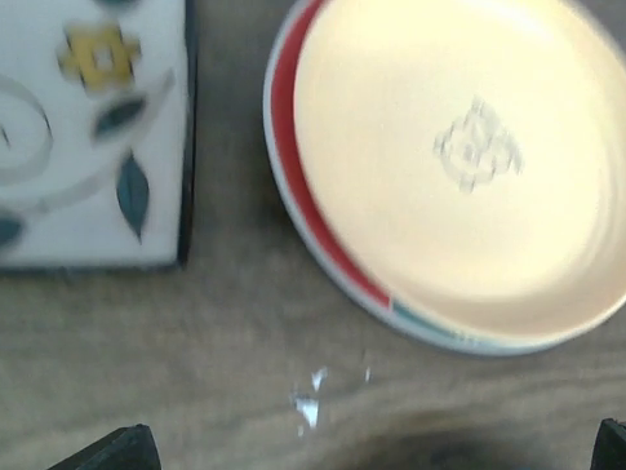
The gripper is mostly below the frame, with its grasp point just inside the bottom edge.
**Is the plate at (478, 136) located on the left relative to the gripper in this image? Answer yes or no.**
no

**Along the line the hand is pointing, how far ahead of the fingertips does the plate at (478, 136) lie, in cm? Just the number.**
19.7

